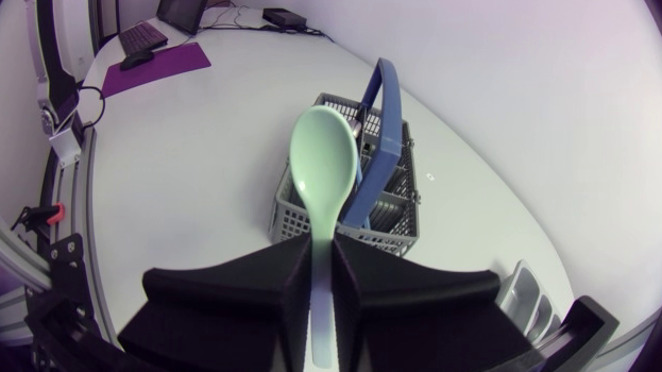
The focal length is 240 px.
Prompt: Is the camera more than 21cm away from the pale green spoon @ x=322, y=166?
Response: no

Prompt: Are the camera and the spot at x=158, y=192 separated by more than 60cm?
Response: no

Prompt: Checking: how far is the spot at x=461, y=167 from my camera right now?
Response: Close to 54.5cm.

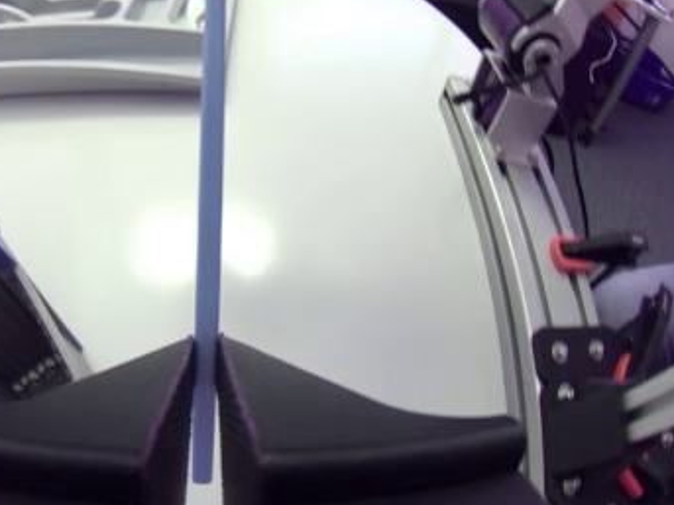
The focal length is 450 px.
Prompt: Is the camera more than 90cm away from the spot at x=138, y=50?
Response: no

Prompt: Are the camera and the spot at x=118, y=57 separated by more than 20cm?
Response: yes

Prompt: Checking: how far is the spot at x=160, y=116 from my camera right now?
Response: Close to 37.8cm.

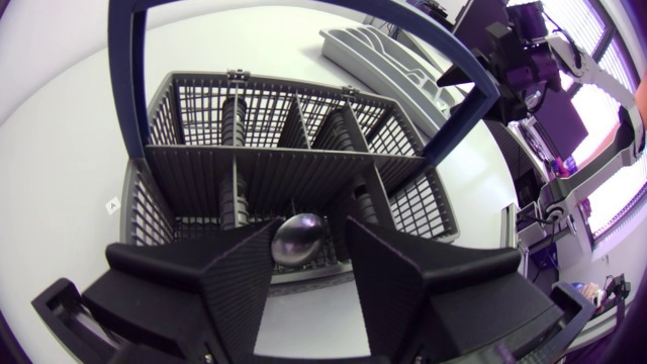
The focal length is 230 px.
Prompt: Is the camera more than 8cm away from the spot at x=421, y=338?
Response: no

Prompt: Are the camera and the spot at x=324, y=116 separated by more than 9cm?
Response: yes

Prompt: Checking: how far is the spot at x=251, y=96 from my camera right now?
Response: Close to 18.0cm.

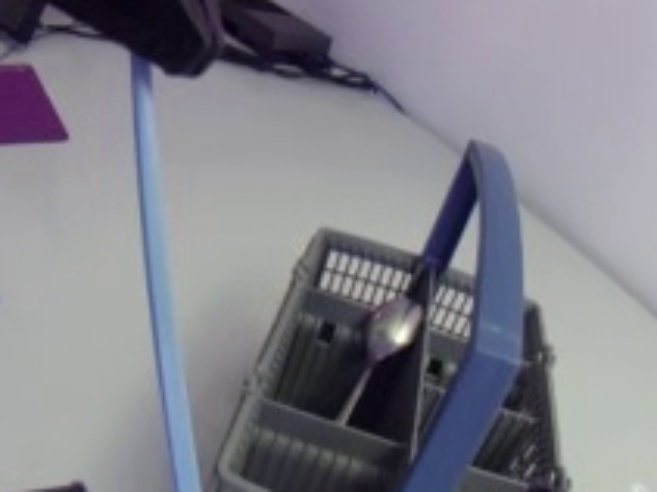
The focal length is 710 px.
Prompt: Is the camera more than 16cm away from the spoon @ x=403, y=328?
Response: yes

Prompt: Are the camera and the spot at x=642, y=446 separated by more than 20cm?
Response: yes

Prompt: Checking: how far is the spot at x=113, y=166 from my camera right now?
Response: Close to 69.0cm.

